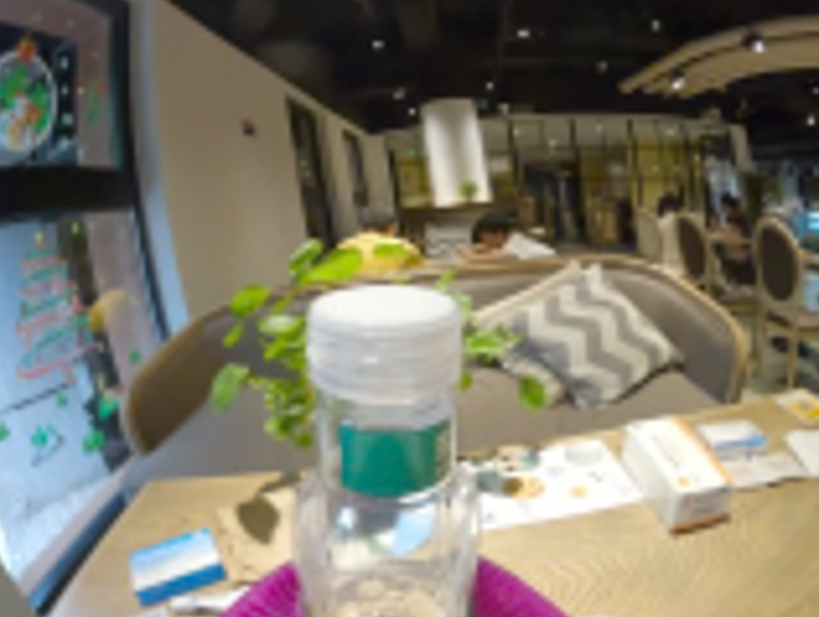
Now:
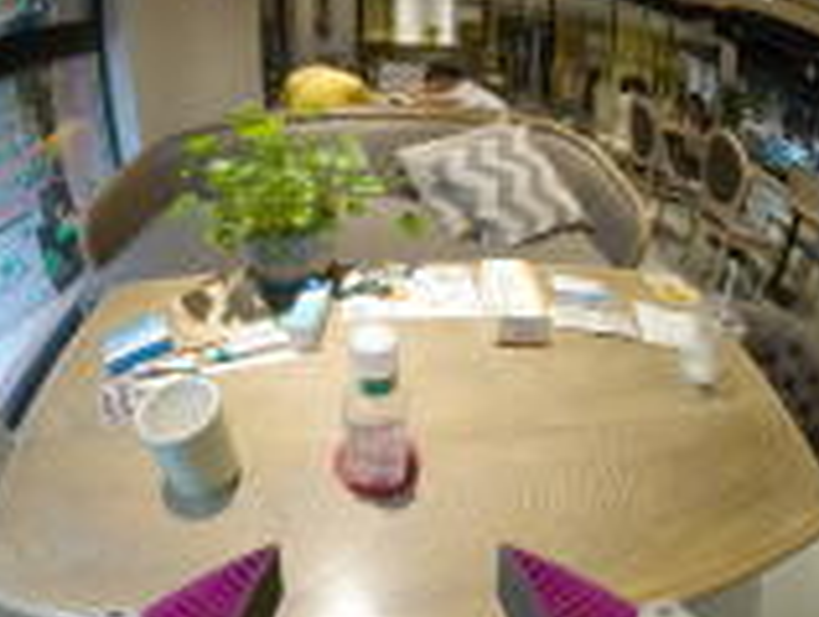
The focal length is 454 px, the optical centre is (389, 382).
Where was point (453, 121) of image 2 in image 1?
[521, 273]
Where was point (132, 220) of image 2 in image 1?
[181, 401]
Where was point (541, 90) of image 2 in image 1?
[579, 235]
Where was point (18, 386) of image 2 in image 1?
[55, 567]
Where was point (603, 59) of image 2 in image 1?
[628, 187]
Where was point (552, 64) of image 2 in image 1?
[583, 205]
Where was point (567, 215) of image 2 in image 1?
[659, 356]
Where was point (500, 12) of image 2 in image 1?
[525, 160]
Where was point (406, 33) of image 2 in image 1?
[444, 194]
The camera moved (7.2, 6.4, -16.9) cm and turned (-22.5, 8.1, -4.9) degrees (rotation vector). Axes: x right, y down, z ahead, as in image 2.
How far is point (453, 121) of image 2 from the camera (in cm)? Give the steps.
Same point in image 1: (521, 273)
Lens distortion: too large to triangulate
Depth by eye ≈ 142.3 cm
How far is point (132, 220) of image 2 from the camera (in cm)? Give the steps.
Same point in image 1: (181, 401)
Lens distortion: too large to triangulate
Depth by eye ≈ 129.5 cm
